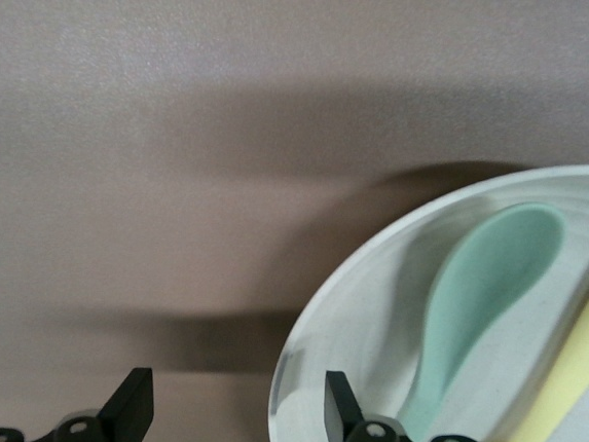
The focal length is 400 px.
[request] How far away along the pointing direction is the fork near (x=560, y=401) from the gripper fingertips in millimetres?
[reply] around 10 mm
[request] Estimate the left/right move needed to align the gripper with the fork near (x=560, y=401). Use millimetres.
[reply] right: 142 mm
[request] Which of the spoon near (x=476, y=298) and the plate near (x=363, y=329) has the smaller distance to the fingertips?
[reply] the plate
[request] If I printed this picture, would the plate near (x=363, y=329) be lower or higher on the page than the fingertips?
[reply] higher
